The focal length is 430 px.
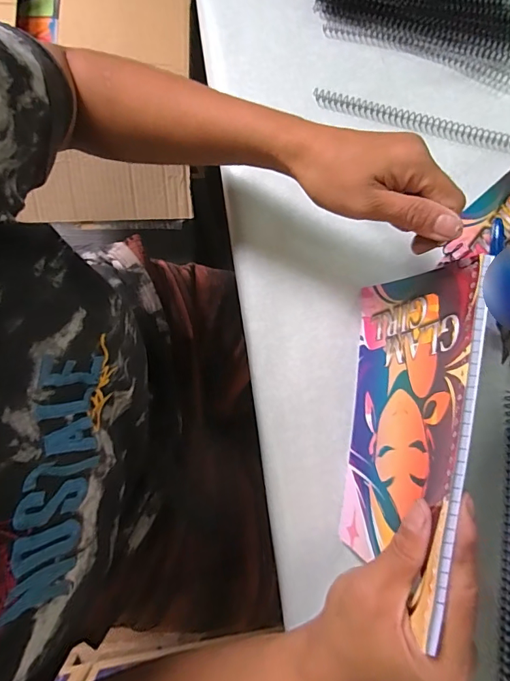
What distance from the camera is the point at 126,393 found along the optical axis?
0.32m

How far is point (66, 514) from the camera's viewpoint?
27.6 centimetres

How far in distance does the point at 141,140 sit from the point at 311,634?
0.34 meters

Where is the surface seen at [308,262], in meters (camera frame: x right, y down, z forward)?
(0.051, -0.079, 0.390)

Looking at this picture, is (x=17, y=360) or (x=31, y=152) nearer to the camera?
(x=17, y=360)

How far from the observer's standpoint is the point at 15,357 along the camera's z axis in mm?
225

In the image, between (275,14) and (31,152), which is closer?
(31,152)

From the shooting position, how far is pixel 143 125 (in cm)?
29.3

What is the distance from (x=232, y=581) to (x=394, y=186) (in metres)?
0.42

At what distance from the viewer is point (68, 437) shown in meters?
0.26

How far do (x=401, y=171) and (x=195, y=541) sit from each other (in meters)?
0.41

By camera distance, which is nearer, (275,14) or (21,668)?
(21,668)

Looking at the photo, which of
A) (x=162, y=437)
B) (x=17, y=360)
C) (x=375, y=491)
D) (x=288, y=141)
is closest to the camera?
(x=17, y=360)

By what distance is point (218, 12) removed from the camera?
1.325 feet

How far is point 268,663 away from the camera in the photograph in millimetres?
303

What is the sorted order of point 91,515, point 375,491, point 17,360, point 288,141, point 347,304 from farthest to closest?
1. point 347,304
2. point 375,491
3. point 91,515
4. point 288,141
5. point 17,360

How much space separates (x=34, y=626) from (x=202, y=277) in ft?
1.15

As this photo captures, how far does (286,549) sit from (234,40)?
472 millimetres

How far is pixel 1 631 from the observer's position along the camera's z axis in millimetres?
244

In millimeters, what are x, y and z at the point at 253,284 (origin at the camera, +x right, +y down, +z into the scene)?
(0, -57, 386)

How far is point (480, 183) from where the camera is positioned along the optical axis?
382mm

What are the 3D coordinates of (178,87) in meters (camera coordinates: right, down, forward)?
(-0.055, -0.185, 0.281)
